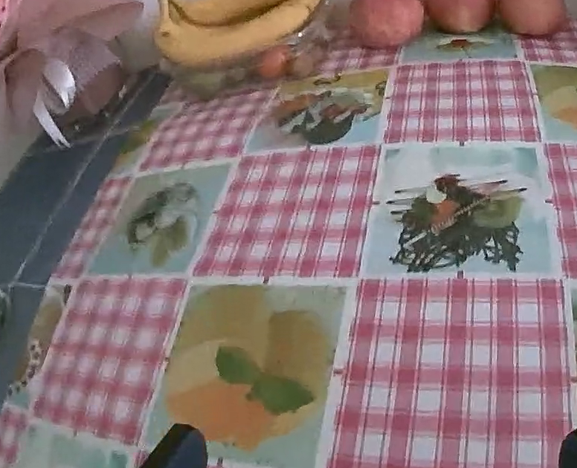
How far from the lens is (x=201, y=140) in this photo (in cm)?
43.7

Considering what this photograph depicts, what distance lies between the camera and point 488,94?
1.148ft

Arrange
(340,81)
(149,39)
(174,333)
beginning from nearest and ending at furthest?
(174,333)
(340,81)
(149,39)

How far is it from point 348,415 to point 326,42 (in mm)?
381

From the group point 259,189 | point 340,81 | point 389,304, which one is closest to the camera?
point 389,304

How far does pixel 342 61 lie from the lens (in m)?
0.464

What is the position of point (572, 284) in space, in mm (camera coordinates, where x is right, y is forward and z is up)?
(161, 224, -26)

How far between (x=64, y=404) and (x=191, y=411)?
119mm

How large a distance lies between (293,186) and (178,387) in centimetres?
17.2

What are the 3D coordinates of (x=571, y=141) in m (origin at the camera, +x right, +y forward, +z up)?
(0.208, 0.293, 0.077)

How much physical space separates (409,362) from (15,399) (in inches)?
12.59

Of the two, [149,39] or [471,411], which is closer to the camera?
[471,411]

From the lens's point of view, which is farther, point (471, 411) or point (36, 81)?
point (36, 81)

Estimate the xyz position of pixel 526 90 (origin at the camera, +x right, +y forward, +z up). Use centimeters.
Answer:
(19.6, 34.2, 13.1)

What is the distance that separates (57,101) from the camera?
468 mm

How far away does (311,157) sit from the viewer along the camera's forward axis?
0.368m

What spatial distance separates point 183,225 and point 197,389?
14.7 cm

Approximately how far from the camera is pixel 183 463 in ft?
0.306

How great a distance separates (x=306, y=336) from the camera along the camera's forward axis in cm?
26.3

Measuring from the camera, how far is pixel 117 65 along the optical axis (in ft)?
1.934

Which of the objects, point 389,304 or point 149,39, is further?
point 149,39

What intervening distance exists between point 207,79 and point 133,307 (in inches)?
10.69

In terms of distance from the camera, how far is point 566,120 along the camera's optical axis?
306 millimetres
